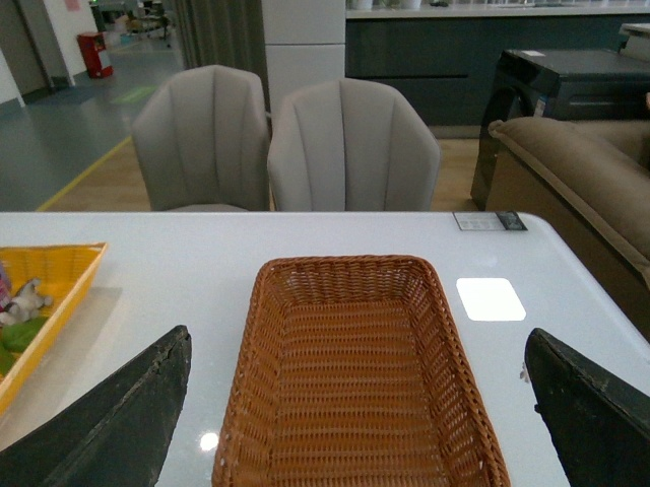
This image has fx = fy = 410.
How far is the basket at column 355, row 374 from where the picture was taken (centimetres)? Format: JSON
Answer: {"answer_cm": 48.4}
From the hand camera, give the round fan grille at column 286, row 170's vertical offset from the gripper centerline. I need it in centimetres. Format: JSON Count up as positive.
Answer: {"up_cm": null}
